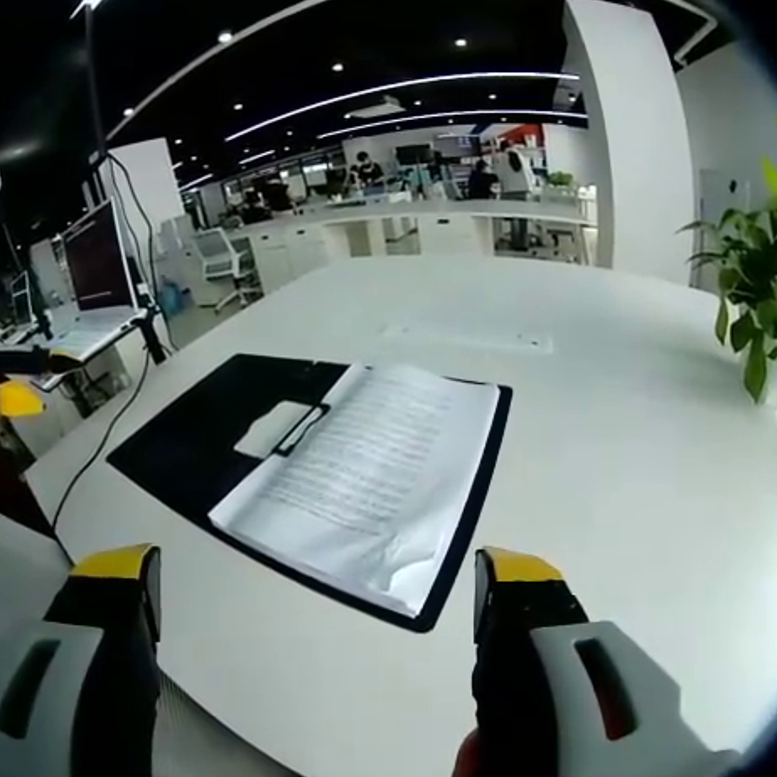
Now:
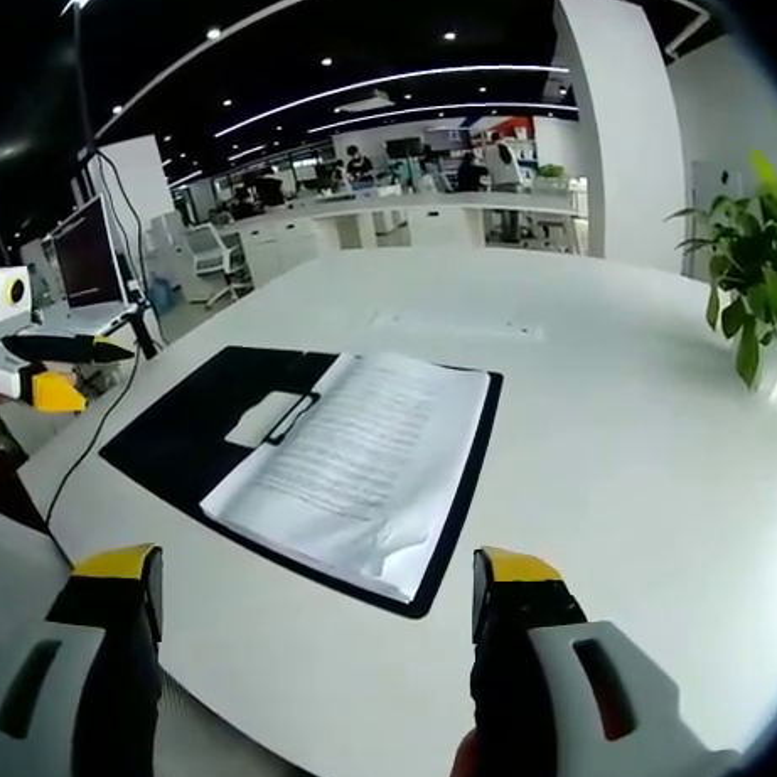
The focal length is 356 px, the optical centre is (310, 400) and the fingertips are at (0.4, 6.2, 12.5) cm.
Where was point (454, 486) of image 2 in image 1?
[462, 501]
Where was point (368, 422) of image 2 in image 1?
[378, 435]
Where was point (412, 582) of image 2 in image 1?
[418, 597]
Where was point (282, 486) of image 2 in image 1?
[291, 498]
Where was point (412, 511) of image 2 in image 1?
[421, 526]
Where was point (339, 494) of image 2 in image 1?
[349, 508]
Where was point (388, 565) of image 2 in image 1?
[396, 580]
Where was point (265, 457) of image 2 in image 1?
[274, 469]
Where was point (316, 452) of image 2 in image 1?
[325, 465]
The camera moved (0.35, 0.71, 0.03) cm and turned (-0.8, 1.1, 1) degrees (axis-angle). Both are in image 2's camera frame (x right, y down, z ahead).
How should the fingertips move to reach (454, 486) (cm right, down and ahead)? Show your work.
In image 1: (462, 501)
Lens distortion: too large to triangulate
Estimated depth ≈ 28.1 cm
Right of the camera ≈ 12.3 cm
Down from the camera ≈ 7.3 cm
From the fingertips = (right, down, depth) − fingertips = (12.3, 7.3, 28.1) − (0.4, 6.2, 12.5) = (11.9, 1.1, 15.6) cm
Between the fingers? no
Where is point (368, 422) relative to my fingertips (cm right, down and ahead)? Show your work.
In image 1: (378, 435)
Lens distortion: small
With the camera's turn undone = (378, 435) rotated by (0.8, -1.1, -1) degrees = (371, 429)
Shift in y = 429 − 422 = 7 px, too small to triangulate
Estimated depth ≈ 37.3 cm
Right of the camera = (x − centre x) × depth / focal length = (368 − 310) × 37.3 / 356 = 6.1 cm
Down from the camera = (y − centre y) × depth / focal length = (422 − 400) × 37.3 / 356 = 2.3 cm
From the fingertips = (right, down, depth) − fingertips = (6.1, 2.3, 37.3) − (0.4, 6.2, 12.5) = (5.7, -3.9, 24.8) cm
Between the fingers? no
